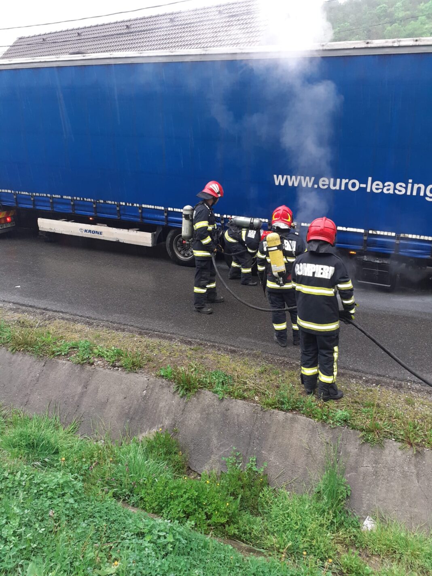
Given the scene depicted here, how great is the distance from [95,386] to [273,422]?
1.96 meters

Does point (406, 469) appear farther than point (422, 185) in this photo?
No

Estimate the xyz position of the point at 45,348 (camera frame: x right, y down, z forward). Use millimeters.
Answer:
(-2000, 714, 5605)

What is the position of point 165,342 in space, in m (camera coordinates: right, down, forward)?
(-0.61, 0.67, 5.83)

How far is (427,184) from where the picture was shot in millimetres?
6836

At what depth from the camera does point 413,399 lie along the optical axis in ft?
14.8

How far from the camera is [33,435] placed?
14.0ft

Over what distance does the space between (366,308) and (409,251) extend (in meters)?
1.10

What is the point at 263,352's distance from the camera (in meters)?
5.70

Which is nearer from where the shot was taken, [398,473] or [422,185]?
[398,473]

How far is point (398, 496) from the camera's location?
146 inches

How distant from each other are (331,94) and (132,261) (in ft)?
16.4

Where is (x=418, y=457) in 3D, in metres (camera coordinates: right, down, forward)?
(1.61, 1.35, 3.80)

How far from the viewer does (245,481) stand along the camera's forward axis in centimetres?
391

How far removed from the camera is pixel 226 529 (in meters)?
3.49

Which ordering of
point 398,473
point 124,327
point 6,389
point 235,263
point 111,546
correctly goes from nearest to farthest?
1. point 111,546
2. point 398,473
3. point 6,389
4. point 124,327
5. point 235,263

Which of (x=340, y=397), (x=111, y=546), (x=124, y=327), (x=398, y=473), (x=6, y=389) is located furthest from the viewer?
(x=124, y=327)

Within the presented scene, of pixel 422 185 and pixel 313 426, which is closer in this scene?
pixel 313 426

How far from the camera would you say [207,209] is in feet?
22.4

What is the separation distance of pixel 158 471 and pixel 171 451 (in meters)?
0.34

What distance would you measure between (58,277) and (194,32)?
1139 centimetres

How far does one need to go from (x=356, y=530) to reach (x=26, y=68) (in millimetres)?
10163

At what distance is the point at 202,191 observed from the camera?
7008 mm
